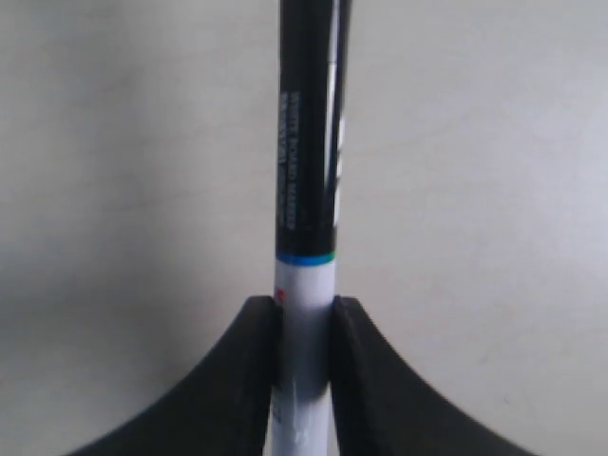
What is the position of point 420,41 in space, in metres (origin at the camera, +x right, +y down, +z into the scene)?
(0.035, -0.049, 0.140)

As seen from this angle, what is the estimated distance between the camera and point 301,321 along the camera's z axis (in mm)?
105

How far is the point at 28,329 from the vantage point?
13.4 cm

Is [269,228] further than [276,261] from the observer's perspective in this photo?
Yes

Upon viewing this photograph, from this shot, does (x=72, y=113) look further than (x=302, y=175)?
Yes

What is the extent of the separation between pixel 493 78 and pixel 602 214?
6.4cm

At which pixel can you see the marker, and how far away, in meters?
(306, 190), 0.097 meters

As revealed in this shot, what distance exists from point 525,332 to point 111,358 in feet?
0.45

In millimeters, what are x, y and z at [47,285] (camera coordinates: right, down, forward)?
(-72, 22, 133)

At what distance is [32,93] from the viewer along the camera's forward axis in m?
0.12

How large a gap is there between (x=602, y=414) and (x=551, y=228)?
8.1cm

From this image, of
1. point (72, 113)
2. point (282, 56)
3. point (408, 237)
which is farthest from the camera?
point (408, 237)

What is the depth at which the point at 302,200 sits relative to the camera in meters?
0.10

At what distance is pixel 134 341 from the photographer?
14.1 cm

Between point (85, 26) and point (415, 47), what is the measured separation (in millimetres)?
92

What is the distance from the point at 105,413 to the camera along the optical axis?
0.470 feet

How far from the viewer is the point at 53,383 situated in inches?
5.46

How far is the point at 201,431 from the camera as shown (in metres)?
0.06
